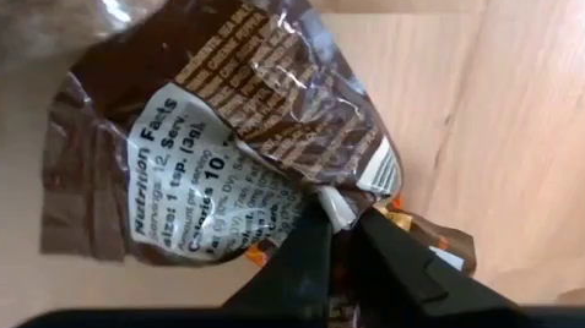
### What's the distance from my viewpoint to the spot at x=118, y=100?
Approximately 0.085 m

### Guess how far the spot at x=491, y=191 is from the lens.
Approximately 0.140 m

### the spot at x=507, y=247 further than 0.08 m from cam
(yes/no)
Yes

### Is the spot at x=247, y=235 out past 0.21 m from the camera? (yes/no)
No

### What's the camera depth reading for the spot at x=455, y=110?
Approximately 0.116 m

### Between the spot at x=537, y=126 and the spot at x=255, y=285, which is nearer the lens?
The spot at x=255, y=285

